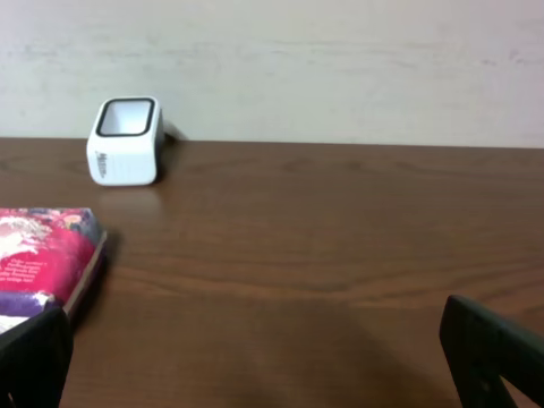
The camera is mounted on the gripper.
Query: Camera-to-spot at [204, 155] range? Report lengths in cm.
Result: About 56.4 centimeters
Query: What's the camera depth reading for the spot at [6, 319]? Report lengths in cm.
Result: About 24.4 centimeters
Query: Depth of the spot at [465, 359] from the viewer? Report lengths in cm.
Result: About 8.8 centimeters
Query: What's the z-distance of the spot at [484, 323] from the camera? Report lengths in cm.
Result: About 8.1 centimeters
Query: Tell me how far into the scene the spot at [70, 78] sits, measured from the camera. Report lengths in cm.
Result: About 56.6 centimeters
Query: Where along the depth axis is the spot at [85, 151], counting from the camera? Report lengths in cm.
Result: About 57.6 centimeters
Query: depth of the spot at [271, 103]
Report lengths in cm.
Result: About 57.5 centimeters
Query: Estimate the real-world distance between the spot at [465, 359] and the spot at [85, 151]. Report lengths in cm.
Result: About 61.2 centimeters
